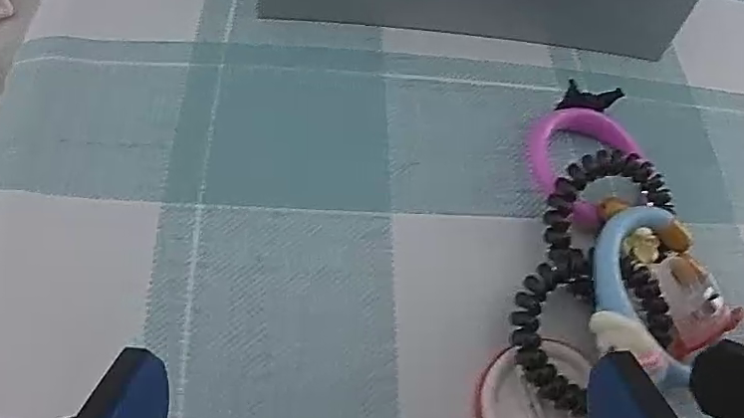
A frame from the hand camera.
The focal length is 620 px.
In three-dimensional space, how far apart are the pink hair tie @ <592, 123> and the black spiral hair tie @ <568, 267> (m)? Approximately 0.07m.
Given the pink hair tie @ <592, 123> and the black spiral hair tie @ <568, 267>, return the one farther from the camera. Looks like the pink hair tie.
